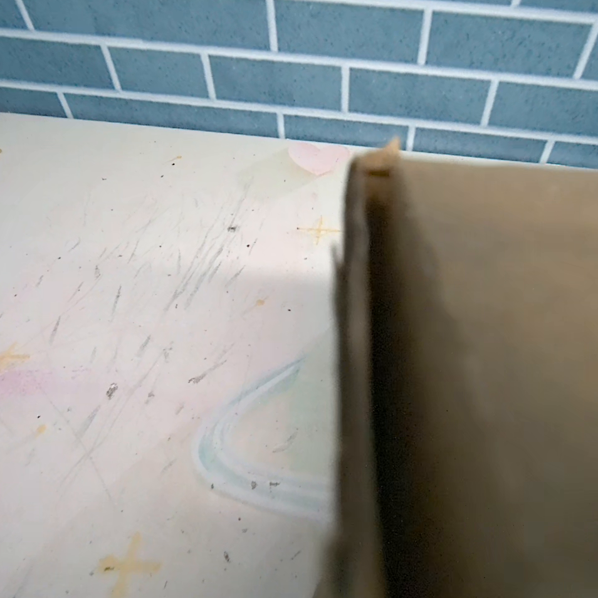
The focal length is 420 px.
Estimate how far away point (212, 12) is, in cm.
34.9
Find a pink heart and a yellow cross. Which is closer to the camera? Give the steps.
Pink heart: at (319, 158), depth ≈ 36.0 cm
Yellow cross: at (127, 565), depth ≈ 17.1 cm
Compare the depths: 17.1 < 36.0
Closer: yellow cross
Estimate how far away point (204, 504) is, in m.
0.19
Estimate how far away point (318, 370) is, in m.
0.23
